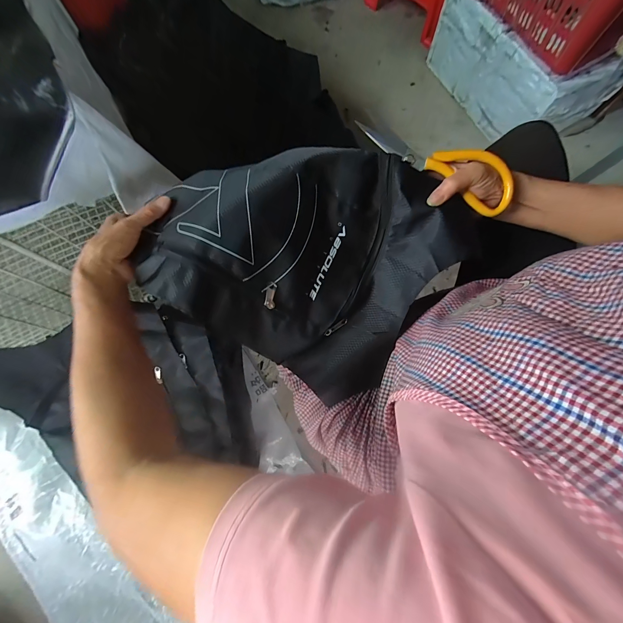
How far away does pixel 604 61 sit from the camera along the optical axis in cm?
70.2

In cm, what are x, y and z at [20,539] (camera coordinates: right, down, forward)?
(-61.8, 48.4, 62.9)

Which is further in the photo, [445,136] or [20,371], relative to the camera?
[445,136]

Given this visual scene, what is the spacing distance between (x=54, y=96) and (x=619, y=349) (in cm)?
53.8

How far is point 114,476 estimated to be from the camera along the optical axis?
21.3 centimetres

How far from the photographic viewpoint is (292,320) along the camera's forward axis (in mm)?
355

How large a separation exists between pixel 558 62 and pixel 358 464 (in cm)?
101.5

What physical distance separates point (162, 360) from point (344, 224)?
420mm

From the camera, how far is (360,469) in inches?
14.76

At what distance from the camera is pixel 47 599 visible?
62.1 cm

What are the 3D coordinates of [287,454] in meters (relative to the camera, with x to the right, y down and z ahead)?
(-0.059, 0.351, 0.731)

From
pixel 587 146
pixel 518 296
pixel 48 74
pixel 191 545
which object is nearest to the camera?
pixel 191 545

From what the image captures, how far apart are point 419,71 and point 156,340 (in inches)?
47.23

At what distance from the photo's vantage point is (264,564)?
0.136 metres

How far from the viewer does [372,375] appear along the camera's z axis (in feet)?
1.224

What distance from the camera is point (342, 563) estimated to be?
123 millimetres

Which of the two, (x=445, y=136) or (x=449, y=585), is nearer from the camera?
(x=449, y=585)

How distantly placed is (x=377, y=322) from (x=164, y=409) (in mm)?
248

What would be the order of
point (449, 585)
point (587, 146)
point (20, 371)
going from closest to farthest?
point (449, 585) → point (20, 371) → point (587, 146)

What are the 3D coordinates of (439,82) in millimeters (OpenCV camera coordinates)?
(439, -787, 1019)

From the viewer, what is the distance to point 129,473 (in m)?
0.213

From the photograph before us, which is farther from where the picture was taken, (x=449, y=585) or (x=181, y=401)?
(x=181, y=401)

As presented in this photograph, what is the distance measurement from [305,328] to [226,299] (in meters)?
0.099
